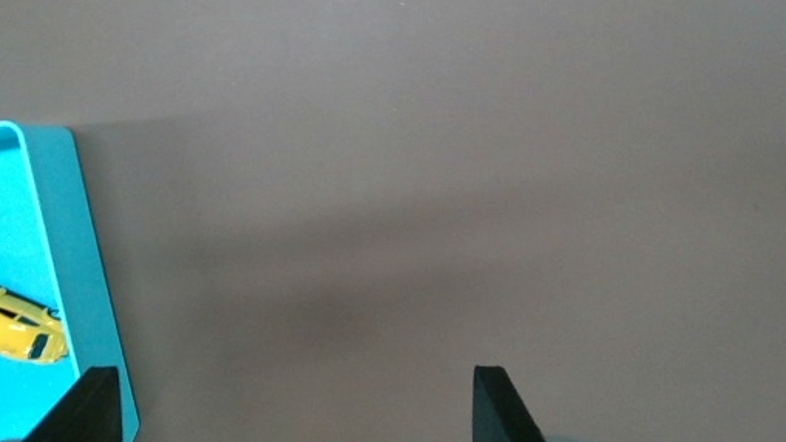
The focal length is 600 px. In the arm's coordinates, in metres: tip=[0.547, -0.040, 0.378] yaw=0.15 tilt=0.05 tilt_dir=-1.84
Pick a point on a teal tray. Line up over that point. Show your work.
Teal tray: at (84, 283)
Spot straight below the gripper: (334, 163)
Error right in the image: about -0.212 m
Error up in the image: about -0.091 m
Image right, in the arm's axes = (cos(yaw), sin(yaw)) = (cos(0.15), sin(0.15)) = (0.989, 0.149)
Image up, in the arm's axes = (-sin(yaw), cos(yaw)) = (-0.149, 0.989)
Move = error right * image right + error up * image up = -0.212 * (0.989, 0.149) + (-0.091) * (-0.149, 0.989) = (-0.196, -0.122) m
New position = tip + move = (0.547, -0.040) + (-0.196, -0.122) = (0.351, -0.162) m
Distance to move = sqrt((-0.196)^2 + (-0.122)^2) = 0.231 m
Lined up before moving (within 0.02 m)? 0.231 >= 0.02, so no
